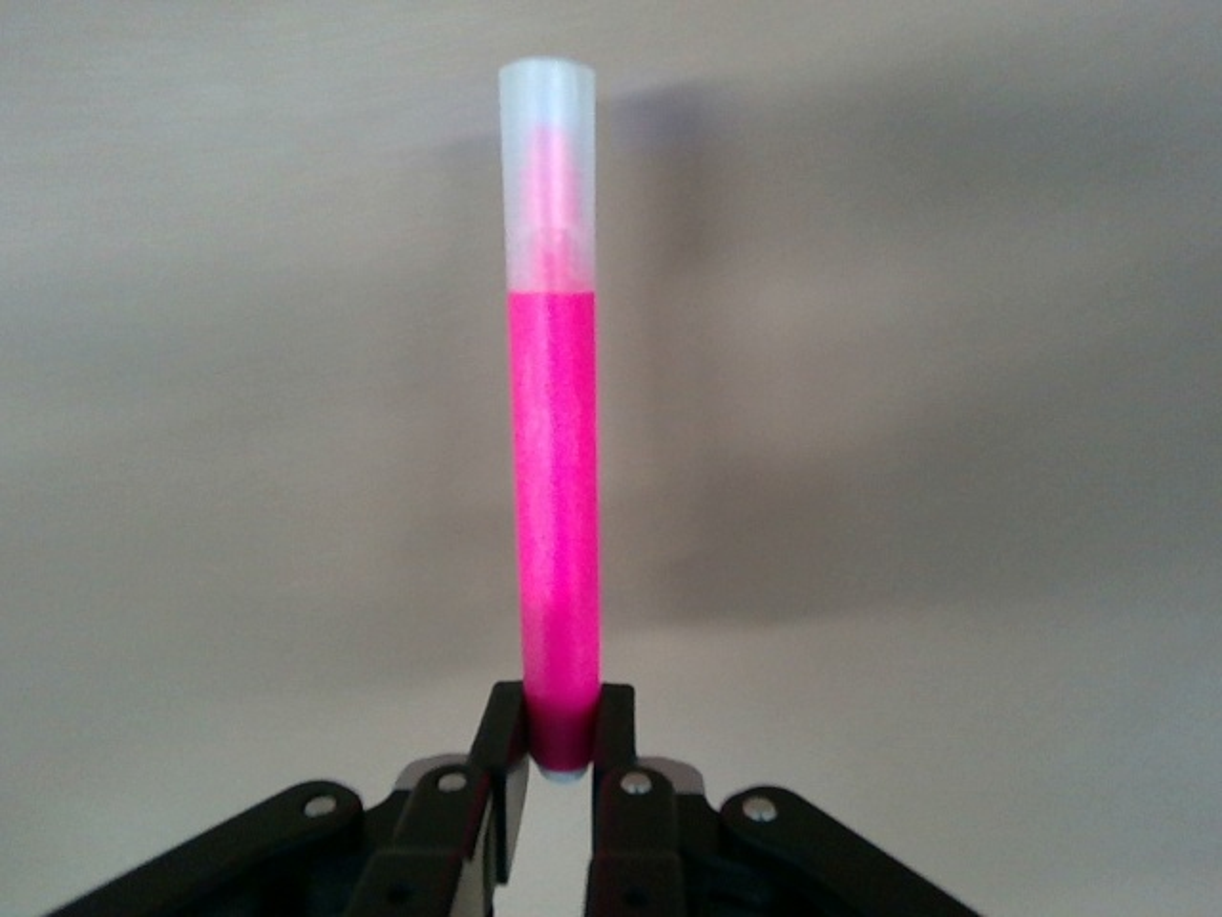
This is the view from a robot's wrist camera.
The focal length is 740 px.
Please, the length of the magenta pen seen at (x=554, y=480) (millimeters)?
130 mm
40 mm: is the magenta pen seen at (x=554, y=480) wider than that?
no
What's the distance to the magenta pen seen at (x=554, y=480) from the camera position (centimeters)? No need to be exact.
13 cm
